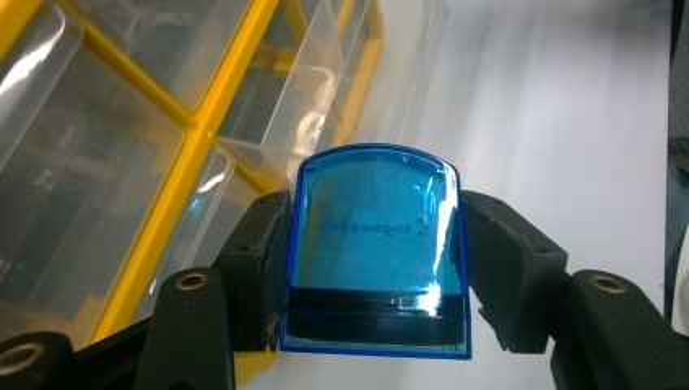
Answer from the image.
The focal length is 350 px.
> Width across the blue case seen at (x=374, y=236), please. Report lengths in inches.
1.7
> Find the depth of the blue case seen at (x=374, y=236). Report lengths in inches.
3.4
